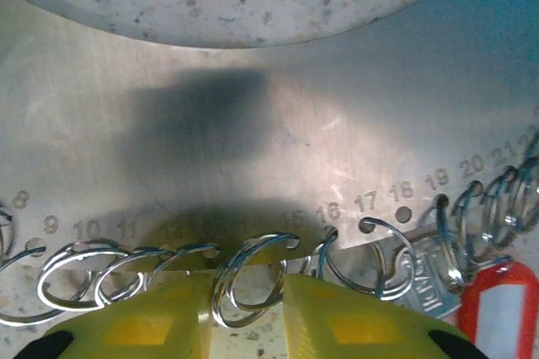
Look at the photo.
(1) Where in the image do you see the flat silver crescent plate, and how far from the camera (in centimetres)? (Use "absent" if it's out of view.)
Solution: column 223, row 90, 9.0 cm
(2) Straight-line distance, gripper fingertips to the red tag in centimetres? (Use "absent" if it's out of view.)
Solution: 7.7 cm.
